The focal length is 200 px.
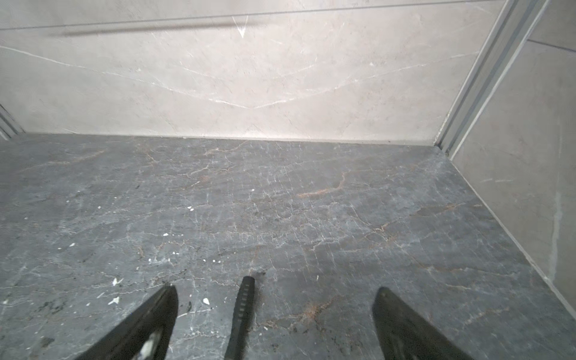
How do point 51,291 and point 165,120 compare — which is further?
point 165,120

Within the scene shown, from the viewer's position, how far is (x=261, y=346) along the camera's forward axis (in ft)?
0.67

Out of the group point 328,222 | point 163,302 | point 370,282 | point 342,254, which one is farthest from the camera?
point 328,222

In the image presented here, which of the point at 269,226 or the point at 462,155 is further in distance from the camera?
the point at 462,155

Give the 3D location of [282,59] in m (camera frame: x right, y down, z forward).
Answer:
(0.007, -0.223, 0.403)

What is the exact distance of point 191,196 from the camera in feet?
1.18

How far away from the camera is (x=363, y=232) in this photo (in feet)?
0.96

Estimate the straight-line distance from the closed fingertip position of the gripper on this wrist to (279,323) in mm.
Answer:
157

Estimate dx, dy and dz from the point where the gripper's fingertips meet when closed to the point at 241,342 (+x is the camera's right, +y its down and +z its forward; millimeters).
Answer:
(-36, 105, 110)

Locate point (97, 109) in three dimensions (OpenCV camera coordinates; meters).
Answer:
(-0.472, -0.169, 0.526)

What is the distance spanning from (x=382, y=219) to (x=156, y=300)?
0.31 metres

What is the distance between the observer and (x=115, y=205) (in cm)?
35.0

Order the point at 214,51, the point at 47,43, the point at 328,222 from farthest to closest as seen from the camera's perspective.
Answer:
the point at 47,43
the point at 214,51
the point at 328,222

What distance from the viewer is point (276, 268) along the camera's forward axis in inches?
10.28

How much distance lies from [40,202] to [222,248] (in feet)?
1.19

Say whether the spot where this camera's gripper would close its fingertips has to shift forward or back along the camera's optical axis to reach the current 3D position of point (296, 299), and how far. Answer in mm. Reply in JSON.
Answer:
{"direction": "forward", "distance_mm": 140}

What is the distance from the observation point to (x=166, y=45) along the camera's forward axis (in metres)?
0.42

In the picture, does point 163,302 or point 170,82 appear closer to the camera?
point 163,302

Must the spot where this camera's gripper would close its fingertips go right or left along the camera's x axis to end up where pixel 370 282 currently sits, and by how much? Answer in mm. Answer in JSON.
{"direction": "right", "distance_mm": 112}

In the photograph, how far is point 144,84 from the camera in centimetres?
47.1

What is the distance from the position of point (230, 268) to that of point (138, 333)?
0.658 ft

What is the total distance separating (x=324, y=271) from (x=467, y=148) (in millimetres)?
411

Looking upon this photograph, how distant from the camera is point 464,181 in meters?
0.36

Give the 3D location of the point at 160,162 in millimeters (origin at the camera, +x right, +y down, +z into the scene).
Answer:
(-256, -32, 437)

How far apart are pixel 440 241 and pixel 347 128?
280 mm

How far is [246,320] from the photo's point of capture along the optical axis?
0.21 meters

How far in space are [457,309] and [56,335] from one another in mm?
436
